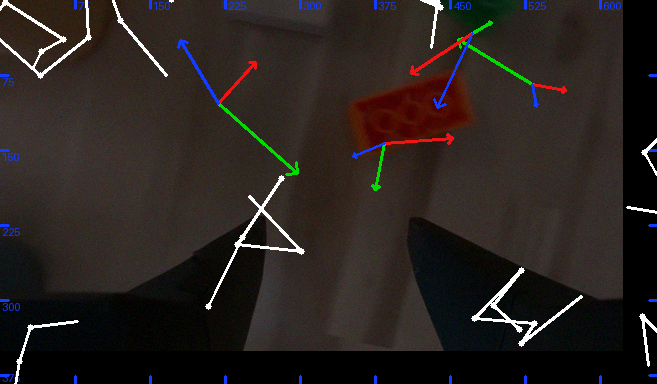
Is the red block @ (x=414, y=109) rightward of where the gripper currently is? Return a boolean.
true
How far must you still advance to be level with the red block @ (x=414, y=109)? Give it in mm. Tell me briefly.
The gripper's remaining advance to be level with the red block @ (x=414, y=109) is 88 mm.
